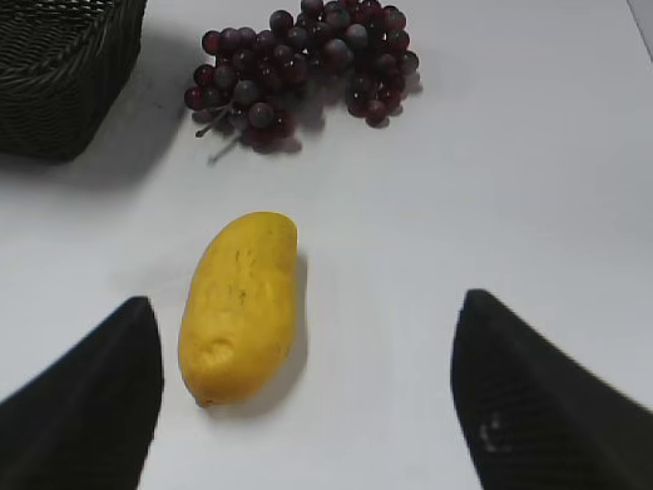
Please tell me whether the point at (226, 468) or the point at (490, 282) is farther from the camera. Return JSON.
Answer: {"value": "point at (490, 282)"}
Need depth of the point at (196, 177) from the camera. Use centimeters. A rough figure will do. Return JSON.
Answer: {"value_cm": 44}
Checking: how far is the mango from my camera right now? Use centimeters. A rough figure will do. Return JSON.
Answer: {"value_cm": 33}
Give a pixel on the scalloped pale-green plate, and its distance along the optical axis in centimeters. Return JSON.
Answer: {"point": null, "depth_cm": null}
